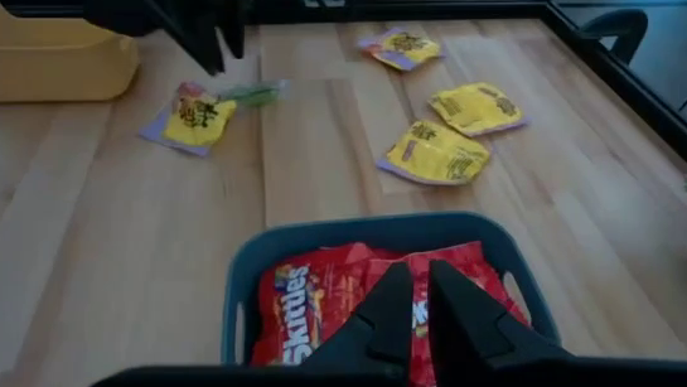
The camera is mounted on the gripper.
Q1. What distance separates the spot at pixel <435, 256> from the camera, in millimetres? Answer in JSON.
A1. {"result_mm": 224}

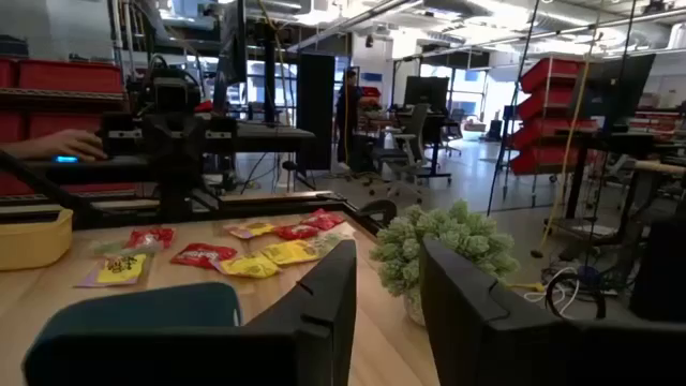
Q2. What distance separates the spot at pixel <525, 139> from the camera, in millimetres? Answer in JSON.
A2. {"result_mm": 3770}

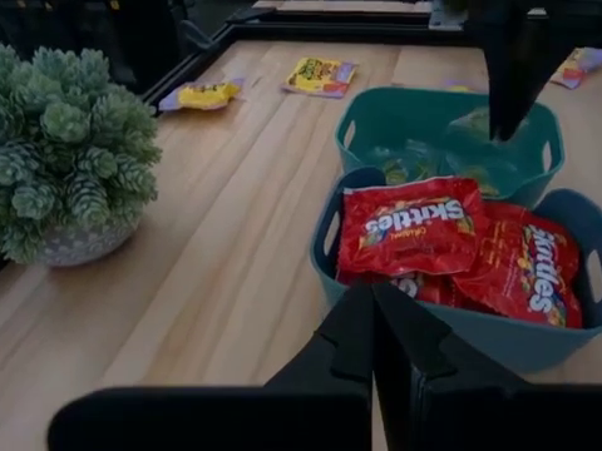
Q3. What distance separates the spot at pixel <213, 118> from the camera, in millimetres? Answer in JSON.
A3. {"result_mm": 451}

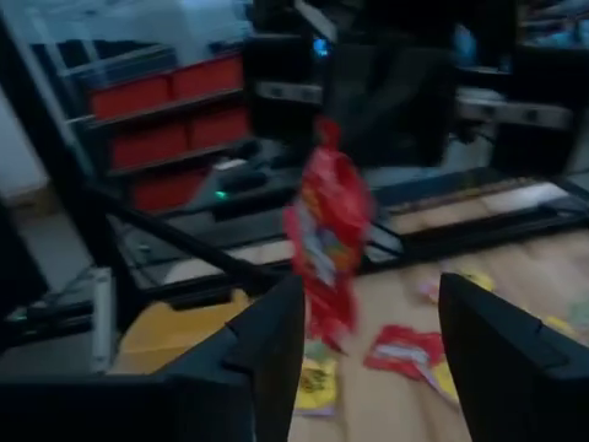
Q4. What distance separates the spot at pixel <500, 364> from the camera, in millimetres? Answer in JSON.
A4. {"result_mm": 69}

